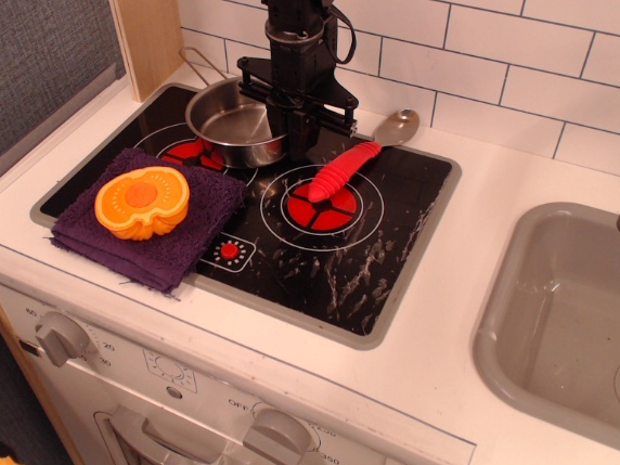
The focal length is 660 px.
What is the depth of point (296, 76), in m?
0.459
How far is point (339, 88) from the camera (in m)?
0.471
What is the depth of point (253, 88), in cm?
50.3
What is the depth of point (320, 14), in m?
0.432
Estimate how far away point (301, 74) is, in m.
0.455
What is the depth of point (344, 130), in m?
0.477
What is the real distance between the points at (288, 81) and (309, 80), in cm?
1.5
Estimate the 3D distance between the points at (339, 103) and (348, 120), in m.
0.017
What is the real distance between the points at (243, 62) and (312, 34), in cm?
7.7
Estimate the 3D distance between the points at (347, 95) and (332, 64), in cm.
3.6
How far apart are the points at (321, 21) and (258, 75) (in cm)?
6.5
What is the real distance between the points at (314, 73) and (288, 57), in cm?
2.5
